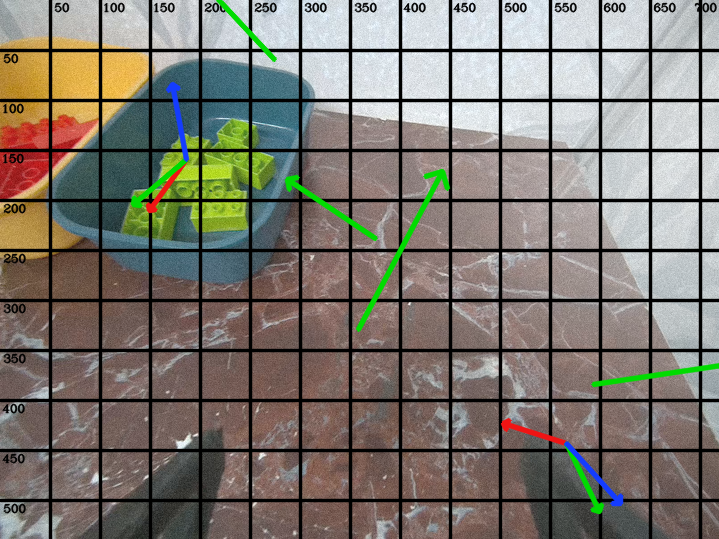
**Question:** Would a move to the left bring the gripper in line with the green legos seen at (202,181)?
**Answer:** Yes.

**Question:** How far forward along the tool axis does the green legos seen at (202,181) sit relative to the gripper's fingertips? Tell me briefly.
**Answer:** About 24 centimeters, forward only.

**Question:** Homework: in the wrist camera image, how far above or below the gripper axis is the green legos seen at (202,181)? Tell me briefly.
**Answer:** Around 3 centimeters up, I think.

